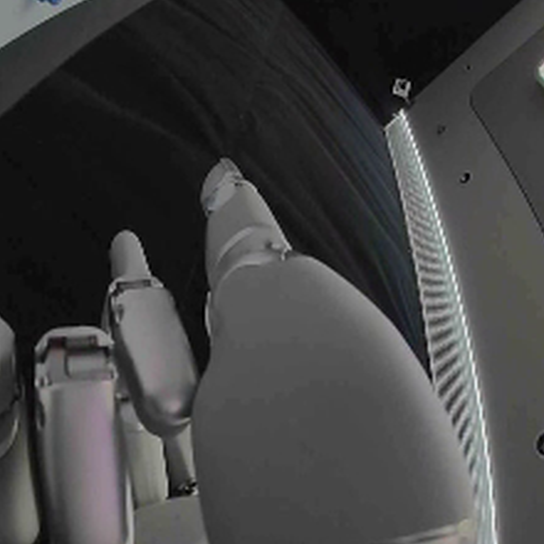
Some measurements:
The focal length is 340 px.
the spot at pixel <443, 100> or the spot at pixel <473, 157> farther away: the spot at pixel <443, 100>
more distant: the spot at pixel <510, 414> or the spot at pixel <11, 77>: the spot at pixel <510, 414>
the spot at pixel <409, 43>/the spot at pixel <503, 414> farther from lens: the spot at pixel <409, 43>
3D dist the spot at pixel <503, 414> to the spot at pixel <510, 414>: 0.04 m
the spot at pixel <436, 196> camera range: 2.34 m
